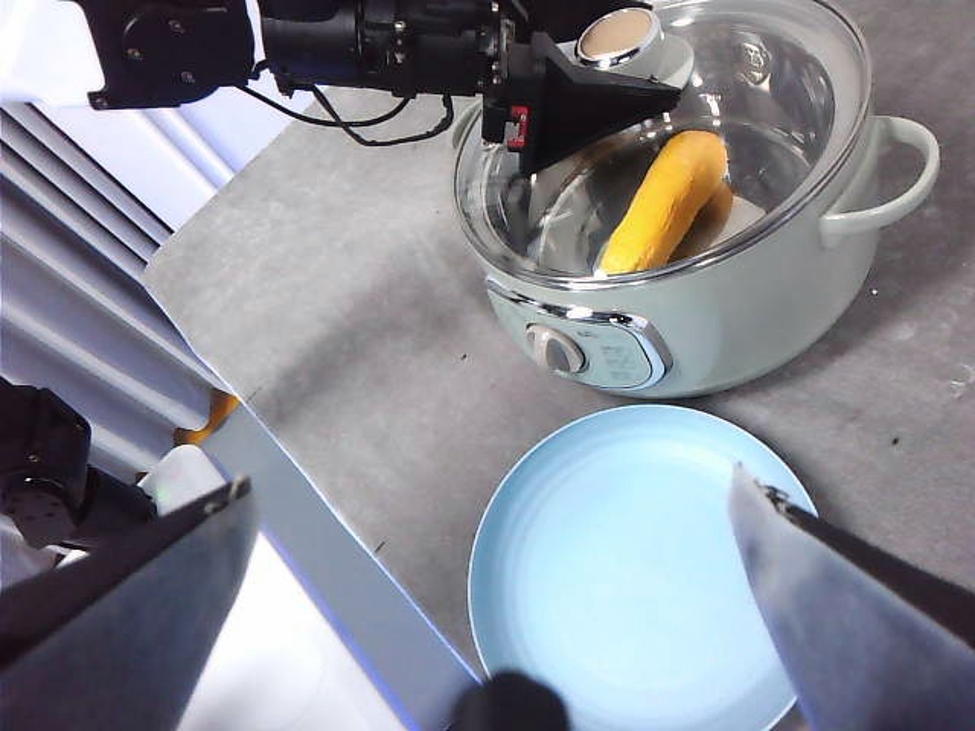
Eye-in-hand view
Someone behind the camera has a finger on the lid at pixel x=780, y=76. Should I tell them to slide it left or right to reach the knob at pixel x=553, y=349? Left.
If this photo were mirrored by mistake, on which side of the knob at pixel x=553, y=349 would the lid at pixel x=780, y=76 appear, right or left? Left.
In image coordinates where y increases downward, which object has the bigger y value: the knob at pixel x=553, y=349 or the lid at pixel x=780, y=76? The knob.
